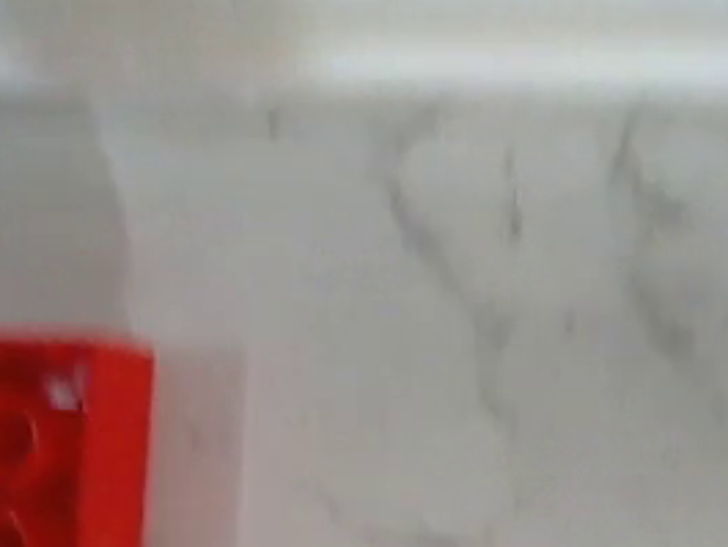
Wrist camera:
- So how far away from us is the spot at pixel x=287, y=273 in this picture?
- 17.3 cm
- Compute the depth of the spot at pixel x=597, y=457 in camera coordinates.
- 15.6 cm
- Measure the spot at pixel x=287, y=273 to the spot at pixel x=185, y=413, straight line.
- 2.8 cm
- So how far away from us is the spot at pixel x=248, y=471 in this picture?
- 17.0 cm
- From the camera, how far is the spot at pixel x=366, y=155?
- 17.3 cm
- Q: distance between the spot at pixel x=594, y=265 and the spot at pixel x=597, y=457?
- 2.9 cm
